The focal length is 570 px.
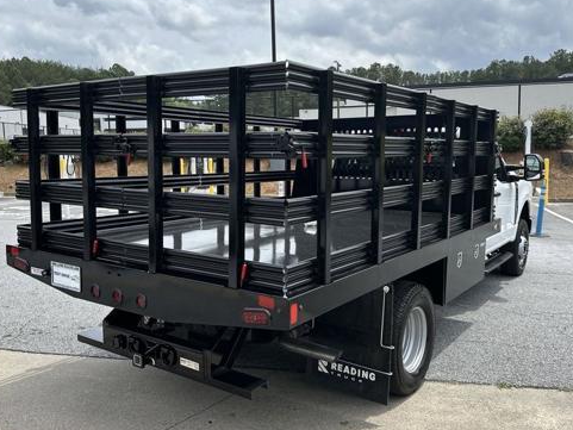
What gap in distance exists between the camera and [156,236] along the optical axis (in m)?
3.18

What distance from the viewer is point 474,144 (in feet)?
15.4

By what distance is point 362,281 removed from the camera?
10.8ft

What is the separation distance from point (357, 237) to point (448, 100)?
130 cm

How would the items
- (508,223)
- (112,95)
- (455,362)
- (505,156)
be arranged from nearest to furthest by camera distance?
(112,95)
(455,362)
(508,223)
(505,156)

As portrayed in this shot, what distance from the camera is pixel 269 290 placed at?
9.33ft

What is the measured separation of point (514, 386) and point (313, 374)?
5.09ft

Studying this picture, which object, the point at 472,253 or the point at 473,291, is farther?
the point at 473,291

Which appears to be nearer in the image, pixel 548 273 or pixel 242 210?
pixel 242 210

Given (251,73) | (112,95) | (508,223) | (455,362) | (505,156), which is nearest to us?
(251,73)

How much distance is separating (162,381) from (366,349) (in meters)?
1.70

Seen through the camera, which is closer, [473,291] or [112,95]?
[112,95]

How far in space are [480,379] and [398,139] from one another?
2.10 meters

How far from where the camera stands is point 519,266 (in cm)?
786

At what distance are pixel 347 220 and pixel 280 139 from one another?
3.18 metres

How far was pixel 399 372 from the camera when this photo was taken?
3893 mm

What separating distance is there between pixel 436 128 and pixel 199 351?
140 inches

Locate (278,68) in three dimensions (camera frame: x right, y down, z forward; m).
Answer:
(-0.04, -0.69, 2.68)

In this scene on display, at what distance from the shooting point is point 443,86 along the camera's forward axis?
32.8 m

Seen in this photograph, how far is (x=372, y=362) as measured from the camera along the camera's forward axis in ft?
12.2

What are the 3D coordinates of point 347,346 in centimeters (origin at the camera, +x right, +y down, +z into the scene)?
(40, 87, 380)

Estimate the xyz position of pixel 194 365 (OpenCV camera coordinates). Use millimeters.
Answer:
(-545, 892, 3396)

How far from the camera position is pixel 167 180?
4347 millimetres
